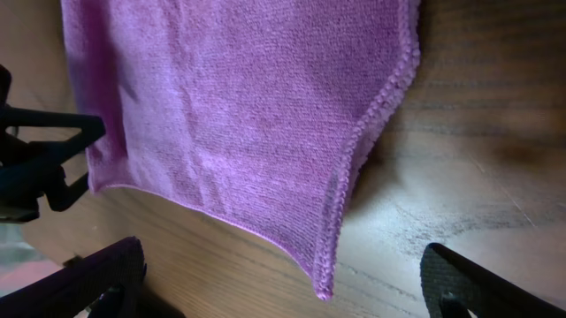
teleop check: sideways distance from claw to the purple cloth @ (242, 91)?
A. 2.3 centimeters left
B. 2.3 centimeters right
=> A
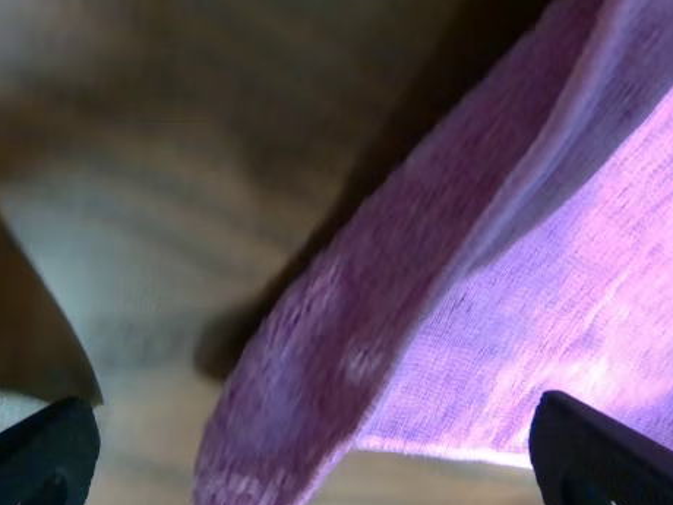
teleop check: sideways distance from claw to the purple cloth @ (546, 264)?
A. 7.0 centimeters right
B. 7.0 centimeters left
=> A
